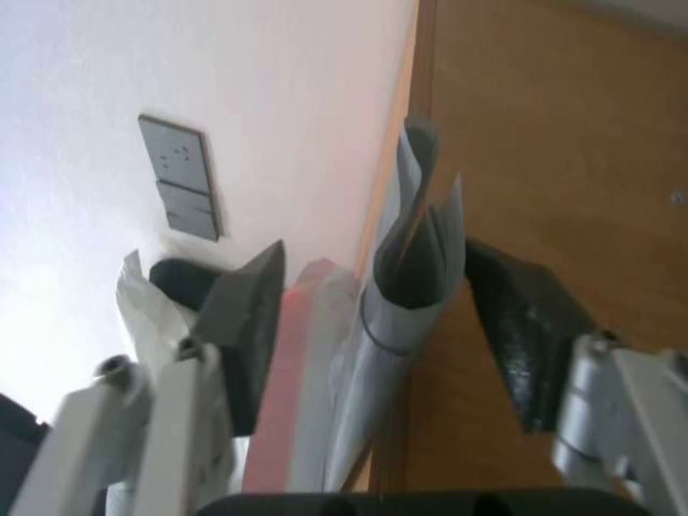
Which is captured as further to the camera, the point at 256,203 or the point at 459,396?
the point at 256,203

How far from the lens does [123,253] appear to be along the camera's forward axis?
0.671 m

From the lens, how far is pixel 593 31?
26.8 cm

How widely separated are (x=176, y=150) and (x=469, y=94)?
0.416m

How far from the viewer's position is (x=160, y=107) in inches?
17.36

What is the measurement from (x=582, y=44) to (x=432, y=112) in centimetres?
15.3

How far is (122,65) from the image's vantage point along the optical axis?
0.406 metres

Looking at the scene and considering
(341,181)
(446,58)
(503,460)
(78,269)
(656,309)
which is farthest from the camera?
(78,269)

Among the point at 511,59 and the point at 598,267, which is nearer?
the point at 598,267

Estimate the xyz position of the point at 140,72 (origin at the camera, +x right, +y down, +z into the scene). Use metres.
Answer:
(-0.244, -0.164, 0.411)

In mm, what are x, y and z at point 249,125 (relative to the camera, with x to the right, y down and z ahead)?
(-120, -123, 438)

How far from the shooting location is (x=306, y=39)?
358mm

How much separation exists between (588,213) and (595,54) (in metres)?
0.135

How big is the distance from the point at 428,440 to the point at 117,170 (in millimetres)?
566

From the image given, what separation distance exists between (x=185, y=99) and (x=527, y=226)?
409 millimetres

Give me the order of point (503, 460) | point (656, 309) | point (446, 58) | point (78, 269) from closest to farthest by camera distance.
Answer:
point (503, 460), point (656, 309), point (446, 58), point (78, 269)

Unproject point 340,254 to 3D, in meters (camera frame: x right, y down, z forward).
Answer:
(-0.008, -0.002, 0.565)

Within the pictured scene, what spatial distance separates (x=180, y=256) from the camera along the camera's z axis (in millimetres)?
656

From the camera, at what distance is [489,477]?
11.9cm

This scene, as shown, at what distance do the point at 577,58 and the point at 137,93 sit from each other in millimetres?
466

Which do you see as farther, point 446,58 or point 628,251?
point 446,58

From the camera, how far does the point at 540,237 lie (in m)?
0.166

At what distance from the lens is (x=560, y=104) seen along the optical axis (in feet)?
0.717
